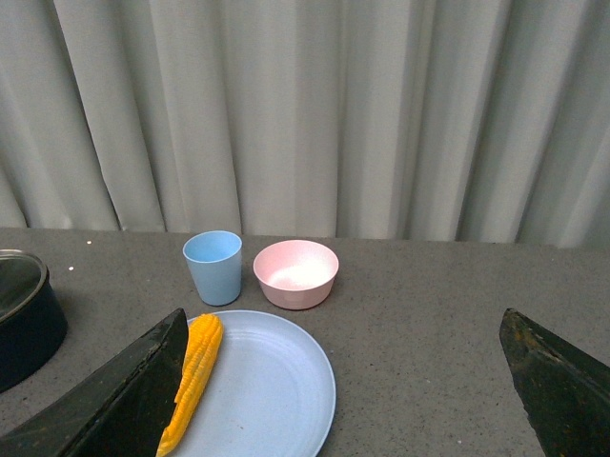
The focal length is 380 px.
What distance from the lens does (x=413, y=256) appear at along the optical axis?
0.635 metres

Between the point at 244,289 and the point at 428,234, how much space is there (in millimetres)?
353

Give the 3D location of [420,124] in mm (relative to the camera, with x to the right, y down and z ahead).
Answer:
(188, -178, 617)

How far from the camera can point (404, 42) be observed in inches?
20.47

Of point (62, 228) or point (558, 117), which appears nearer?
point (558, 117)

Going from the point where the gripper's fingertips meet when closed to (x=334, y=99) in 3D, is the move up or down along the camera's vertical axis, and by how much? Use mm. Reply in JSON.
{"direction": "up", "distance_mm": 227}

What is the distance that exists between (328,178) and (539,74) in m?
0.341

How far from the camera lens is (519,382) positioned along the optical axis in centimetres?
9.1

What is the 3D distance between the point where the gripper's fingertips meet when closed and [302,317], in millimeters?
420

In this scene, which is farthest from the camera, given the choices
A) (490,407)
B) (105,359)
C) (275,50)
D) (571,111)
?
(571,111)

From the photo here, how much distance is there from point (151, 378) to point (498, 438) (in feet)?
1.285

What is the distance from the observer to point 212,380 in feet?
1.358

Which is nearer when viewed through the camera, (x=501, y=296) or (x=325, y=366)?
(x=325, y=366)

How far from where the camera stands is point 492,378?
1.375ft

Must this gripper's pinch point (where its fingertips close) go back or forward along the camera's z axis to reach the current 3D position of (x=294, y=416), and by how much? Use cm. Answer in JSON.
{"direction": "forward", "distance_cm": 27.6}

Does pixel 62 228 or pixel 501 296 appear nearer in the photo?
pixel 501 296

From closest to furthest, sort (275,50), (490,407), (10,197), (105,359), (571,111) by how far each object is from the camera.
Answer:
(490,407), (105,359), (275,50), (571,111), (10,197)

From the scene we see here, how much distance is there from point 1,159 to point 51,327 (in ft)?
1.262

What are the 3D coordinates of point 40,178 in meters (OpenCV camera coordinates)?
(-0.466, -0.096, 0.662)

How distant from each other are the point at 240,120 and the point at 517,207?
48.7cm

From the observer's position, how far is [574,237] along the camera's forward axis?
0.652m

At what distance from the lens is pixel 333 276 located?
1.670ft

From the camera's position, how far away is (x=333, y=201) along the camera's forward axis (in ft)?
2.196

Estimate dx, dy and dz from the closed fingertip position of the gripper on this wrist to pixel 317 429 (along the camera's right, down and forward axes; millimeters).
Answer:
(4, 161, 251)

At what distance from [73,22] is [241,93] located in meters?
0.235

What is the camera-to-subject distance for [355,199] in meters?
0.675

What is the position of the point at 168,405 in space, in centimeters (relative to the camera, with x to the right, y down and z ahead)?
(-3.2, 4.0, 8.8)
